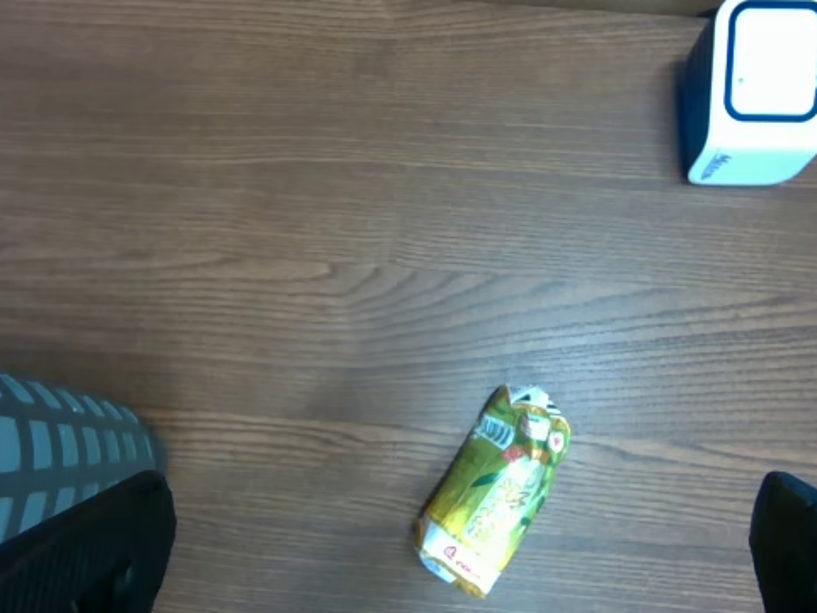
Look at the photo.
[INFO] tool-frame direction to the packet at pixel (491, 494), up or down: Down
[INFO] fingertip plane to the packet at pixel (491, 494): 20.2 centimetres
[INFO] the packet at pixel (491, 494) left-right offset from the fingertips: Right by 2.4 centimetres
